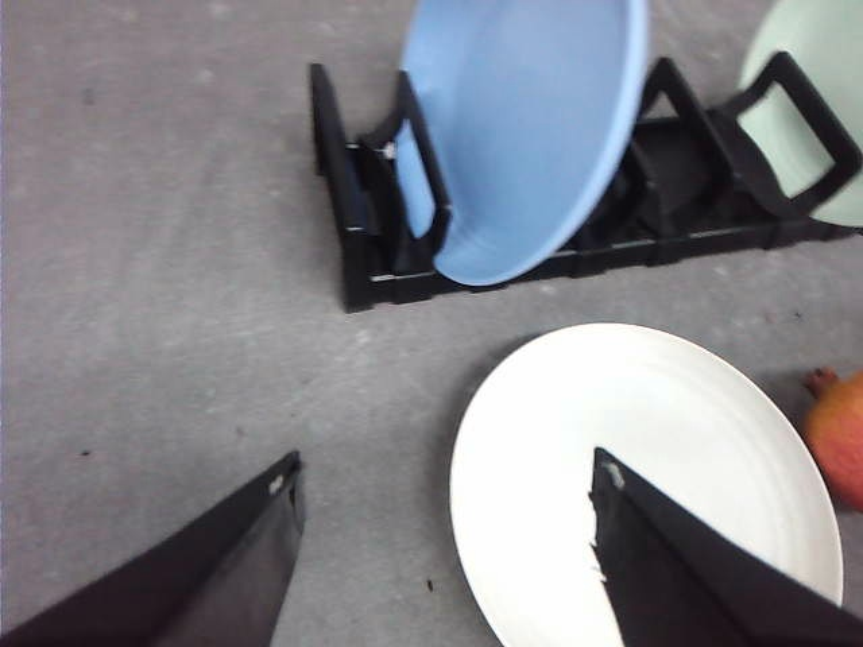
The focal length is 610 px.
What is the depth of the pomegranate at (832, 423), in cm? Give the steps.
Actual size: about 7.0 cm
Endpoints: (832, 370), (832, 495)
Size in the image = 495 - 370 = 125 px
Distance from the camera = focal length * actual size / size in the image = 610 * 7.0 / 125 = 34.2 cm
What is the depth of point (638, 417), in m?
0.359
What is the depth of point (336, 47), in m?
0.480
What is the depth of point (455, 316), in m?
0.380
